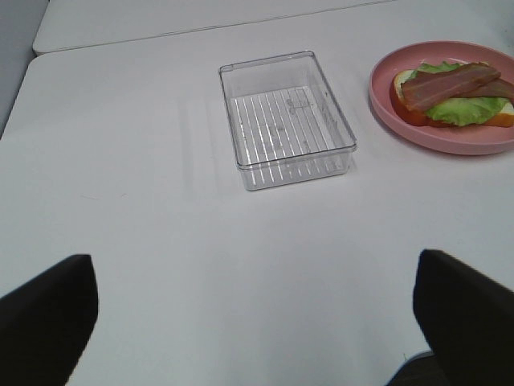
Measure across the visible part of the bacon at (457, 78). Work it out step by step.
Real size ≈ 11.7 cm
Edge pixels: (405, 100), (489, 66)
Size in pixels = sqrt((489 - 405)^2 + (100 - 66)^2) = 91 px
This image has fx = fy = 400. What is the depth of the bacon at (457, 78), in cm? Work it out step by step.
Depth = focal length * real size / size in pixels = 400 * 11.7 / 91 = 51.4 cm
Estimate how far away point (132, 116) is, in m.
0.562
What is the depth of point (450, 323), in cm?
10.3
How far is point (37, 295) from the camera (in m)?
0.091
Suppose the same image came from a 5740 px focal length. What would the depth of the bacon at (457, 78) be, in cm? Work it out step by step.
Depth = focal length * real size / size in pixels = 5740 * 11.7 / 91 = 738.0 cm
